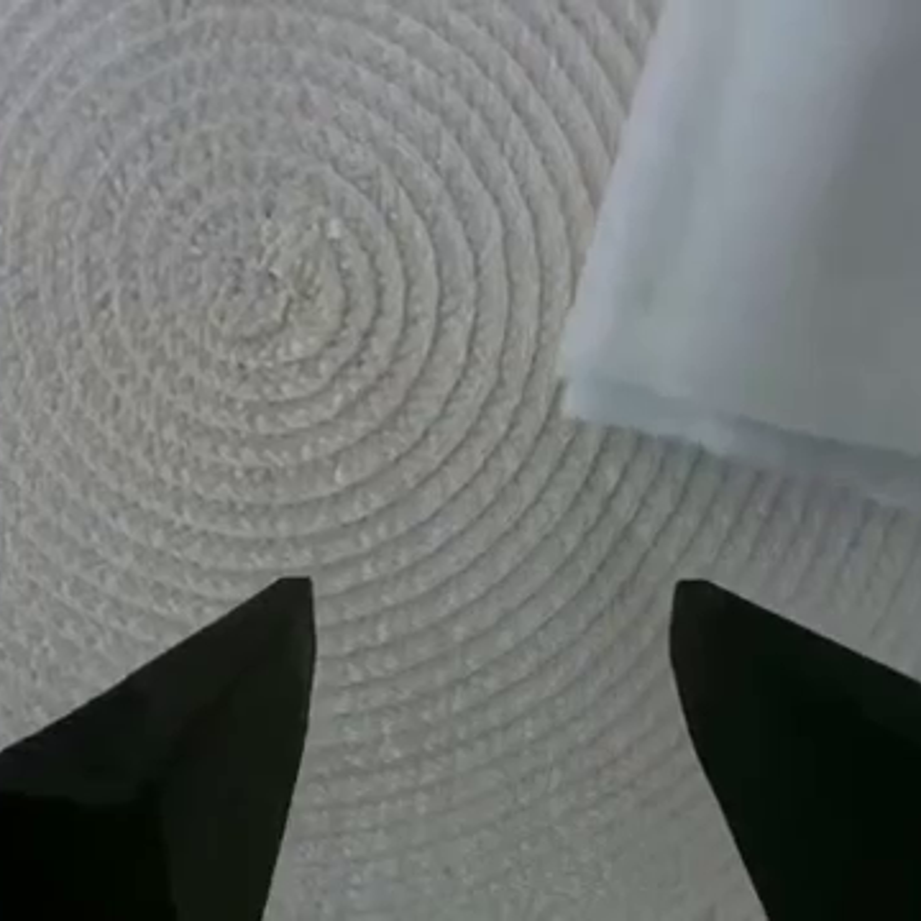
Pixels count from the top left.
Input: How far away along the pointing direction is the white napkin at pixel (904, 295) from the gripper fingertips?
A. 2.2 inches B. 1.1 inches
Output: A. 2.2 inches
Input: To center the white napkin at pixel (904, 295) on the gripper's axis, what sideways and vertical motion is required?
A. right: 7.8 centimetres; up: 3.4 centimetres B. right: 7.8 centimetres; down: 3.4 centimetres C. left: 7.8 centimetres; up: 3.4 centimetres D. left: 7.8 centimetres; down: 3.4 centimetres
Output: A. right: 7.8 centimetres; up: 3.4 centimetres
